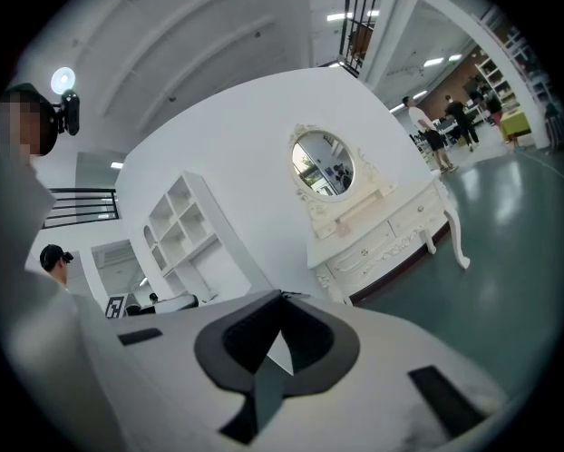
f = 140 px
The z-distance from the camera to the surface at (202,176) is 125 cm.
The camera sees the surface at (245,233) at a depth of 125 cm.
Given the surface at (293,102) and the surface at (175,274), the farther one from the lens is the surface at (175,274).
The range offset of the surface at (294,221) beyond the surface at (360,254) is 50 cm.
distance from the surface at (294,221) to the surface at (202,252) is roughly 106 cm
